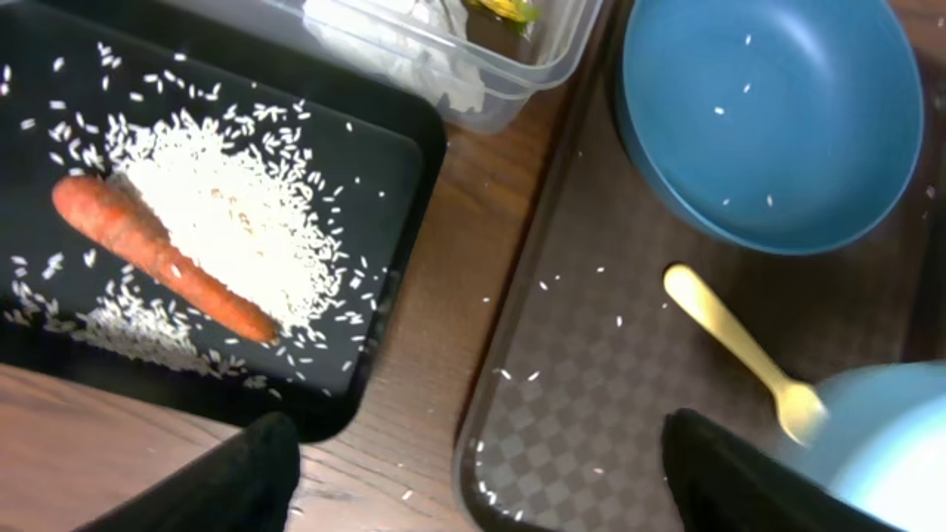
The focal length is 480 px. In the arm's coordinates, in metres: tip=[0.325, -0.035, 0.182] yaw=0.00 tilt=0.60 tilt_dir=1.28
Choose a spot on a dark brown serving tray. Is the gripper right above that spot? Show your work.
Dark brown serving tray: pixel (593, 386)
Spot straight below the gripper: (411, 359)
Gap right in the picture ≈ 0.111 m
Gap up in the picture ≈ -0.016 m
Picture right, in the arm's axes = (cos(yaw), sin(yaw)) = (cos(0.00), sin(0.00)) = (1.000, 0.000)
Picture up, in the arm's axes = (-sin(yaw), cos(yaw)) = (0.000, 1.000)
Move = gap right * picture right + gap up * picture up = 0.111 * (1.000, 0.000) + (-0.016) * (0.000, 1.000) = (0.111, -0.016) m
Target = tip + move = (0.325, -0.035) + (0.111, -0.016) = (0.436, -0.051) m
Distance to move = sqrt(0.111^2 + (-0.016)^2) = 0.112 m
Lined up (within 0.02 m)? 0.112 >= 0.02, so no
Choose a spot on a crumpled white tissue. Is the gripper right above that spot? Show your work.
Crumpled white tissue: pixel (399, 43)
Spot straight below the gripper: (411, 359)
Gap right in the picture ≈ -0.015 m
Gap up in the picture ≈ 0.151 m
Picture right, in the arm's axes = (cos(yaw), sin(yaw)) = (cos(0.00), sin(0.00)) = (1.000, 0.000)
Picture up, in the arm's axes = (-sin(yaw), cos(yaw)) = (0.000, 1.000)
Move = gap right * picture right + gap up * picture up = -0.015 * (1.000, 0.000) + 0.151 * (0.000, 1.000) = (-0.015, 0.151) m
Target = tip + move = (0.325, -0.035) + (-0.015, 0.151) = (0.310, 0.116) m
Distance to move = sqrt((-0.015)^2 + 0.151^2) = 0.152 m
Lined up (within 0.02 m)? 0.152 >= 0.02, so no
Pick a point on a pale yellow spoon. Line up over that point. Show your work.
Pale yellow spoon: pixel (733, 343)
Spot straight below the gripper: (411, 359)
Gap right in the picture ≈ 0.205 m
Gap up in the picture ≈ 0.010 m
Picture right, in the arm's axes = (cos(yaw), sin(yaw)) = (cos(0.00), sin(0.00)) = (1.000, 0.000)
Picture up, in the arm's axes = (-sin(yaw), cos(yaw)) = (0.000, 1.000)
Move = gap right * picture right + gap up * picture up = 0.205 * (1.000, 0.000) + 0.010 * (0.000, 1.000) = (0.205, 0.010) m
Target = tip + move = (0.325, -0.035) + (0.205, 0.010) = (0.530, -0.025) m
Distance to move = sqrt(0.205^2 + 0.010^2) = 0.205 m
Lined up to begin with (within 0.02 m)? 0.205 >= 0.02, so no
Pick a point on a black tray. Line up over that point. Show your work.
Black tray: pixel (388, 176)
Spot straight below the gripper: (411, 359)
Gap right in the picture ≈ -0.018 m
Gap up in the picture ≈ 0.108 m
Picture right, in the arm's axes = (cos(yaw), sin(yaw)) = (cos(0.00), sin(0.00)) = (1.000, 0.000)
Picture up, in the arm's axes = (-sin(yaw), cos(yaw)) = (0.000, 1.000)
Move = gap right * picture right + gap up * picture up = -0.018 * (1.000, 0.000) + 0.108 * (0.000, 1.000) = (-0.018, 0.108) m
Target = tip + move = (0.325, -0.035) + (-0.018, 0.108) = (0.307, 0.073) m
Distance to move = sqrt((-0.018)^2 + 0.108^2) = 0.109 m
Lined up to begin with (within 0.02 m)? 0.109 >= 0.02, so no
